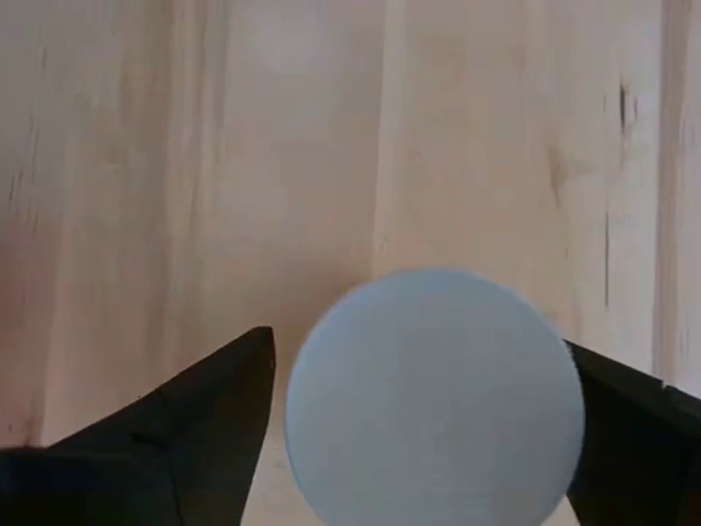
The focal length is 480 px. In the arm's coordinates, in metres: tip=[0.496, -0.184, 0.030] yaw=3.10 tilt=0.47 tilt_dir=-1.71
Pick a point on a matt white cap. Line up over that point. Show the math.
Matt white cap: at (434, 395)
Where the gripper would land: (405, 344)
Gap right in the image ≈ -0.002 m
Gap up in the image ≈ -0.005 m
Image right, in the arm's axes = (cos(yaw), sin(yaw)) = (cos(3.10), sin(3.10)) = (-0.999, 0.042)
Image up, in the arm's axes = (-sin(yaw), cos(yaw)) = (-0.042, -0.999)
Move = gap right · image right + gap up · image up = -0.002 · (-0.999, 0.042) + (-0.005) · (-0.042, -0.999) = (0.002, 0.005) m
Target = tip + move = (0.496, -0.184) + (0.002, 0.005) = (0.498, -0.179) m
Distance to move = √(0.002² + 0.005²) = 0.005 m
Lined up before the move (within 0.02 m)? 0.005 < 0.02, so yes
